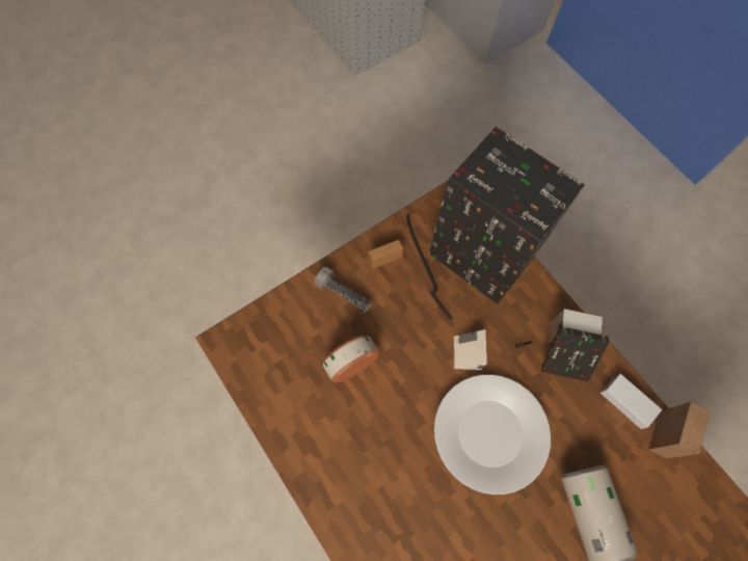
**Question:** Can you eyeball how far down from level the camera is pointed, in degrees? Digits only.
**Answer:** 68

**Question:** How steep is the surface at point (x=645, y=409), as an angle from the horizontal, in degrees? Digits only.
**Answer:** 0

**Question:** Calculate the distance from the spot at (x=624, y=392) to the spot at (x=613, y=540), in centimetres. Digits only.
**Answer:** 22.1

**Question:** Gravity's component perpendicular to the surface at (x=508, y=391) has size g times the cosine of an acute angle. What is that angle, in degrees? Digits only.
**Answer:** 20

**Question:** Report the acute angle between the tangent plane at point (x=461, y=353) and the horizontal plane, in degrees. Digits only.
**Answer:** 46

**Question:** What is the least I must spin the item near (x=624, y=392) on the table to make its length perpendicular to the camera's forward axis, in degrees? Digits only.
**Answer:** 45

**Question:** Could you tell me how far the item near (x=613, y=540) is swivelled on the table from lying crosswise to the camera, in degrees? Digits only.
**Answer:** 77

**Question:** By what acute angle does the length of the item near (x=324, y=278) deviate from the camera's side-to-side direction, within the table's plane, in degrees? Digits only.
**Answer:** 34

